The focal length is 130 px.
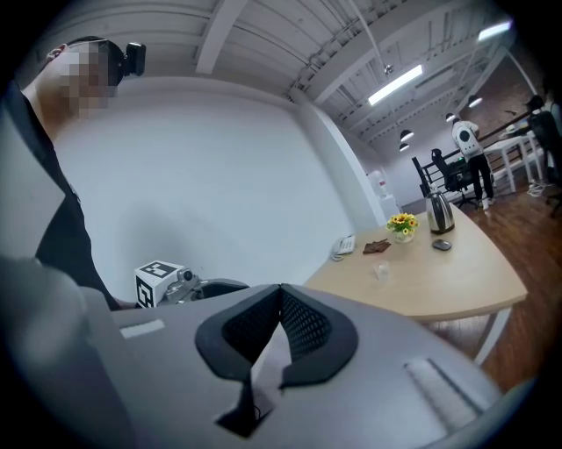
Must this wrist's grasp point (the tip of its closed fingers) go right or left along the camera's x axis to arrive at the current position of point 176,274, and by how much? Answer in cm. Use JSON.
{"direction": "left", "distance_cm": 17.4}

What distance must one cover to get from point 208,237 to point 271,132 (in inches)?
44.73

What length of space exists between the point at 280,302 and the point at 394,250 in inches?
33.03

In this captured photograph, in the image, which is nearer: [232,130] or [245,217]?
[245,217]

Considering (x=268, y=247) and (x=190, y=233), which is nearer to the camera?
(x=190, y=233)

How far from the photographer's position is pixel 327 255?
3.499ft

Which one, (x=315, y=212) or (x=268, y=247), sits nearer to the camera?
(x=268, y=247)

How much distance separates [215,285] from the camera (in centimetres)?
21.2

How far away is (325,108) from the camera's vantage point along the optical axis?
2200 millimetres

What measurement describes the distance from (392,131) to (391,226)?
5.909 meters

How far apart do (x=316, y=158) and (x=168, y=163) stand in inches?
56.90

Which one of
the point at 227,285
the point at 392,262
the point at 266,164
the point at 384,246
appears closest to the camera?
the point at 227,285

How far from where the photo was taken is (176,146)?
0.636 m

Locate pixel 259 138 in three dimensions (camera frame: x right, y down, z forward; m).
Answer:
(-0.194, -0.727, 1.045)

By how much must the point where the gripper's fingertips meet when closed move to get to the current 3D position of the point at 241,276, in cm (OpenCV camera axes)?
(-20.4, 23.9, 55.3)

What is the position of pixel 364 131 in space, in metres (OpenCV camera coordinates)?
(2.892, -3.163, 3.638)

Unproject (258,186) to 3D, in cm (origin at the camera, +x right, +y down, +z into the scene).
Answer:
(-15.9, -24.6, 89.3)

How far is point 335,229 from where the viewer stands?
4.068 ft

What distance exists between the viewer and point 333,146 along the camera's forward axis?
1.436m

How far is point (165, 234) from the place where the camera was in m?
0.508

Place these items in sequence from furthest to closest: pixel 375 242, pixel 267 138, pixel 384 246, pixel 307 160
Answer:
pixel 307 160, pixel 267 138, pixel 375 242, pixel 384 246

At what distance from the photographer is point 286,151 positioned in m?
1.191

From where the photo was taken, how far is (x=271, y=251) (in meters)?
0.804

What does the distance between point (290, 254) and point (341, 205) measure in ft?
3.086

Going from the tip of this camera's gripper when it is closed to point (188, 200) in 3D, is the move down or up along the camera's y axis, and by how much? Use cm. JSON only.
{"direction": "up", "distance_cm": 16.7}

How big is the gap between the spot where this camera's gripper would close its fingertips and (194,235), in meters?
0.641

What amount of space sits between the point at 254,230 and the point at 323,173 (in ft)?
3.627
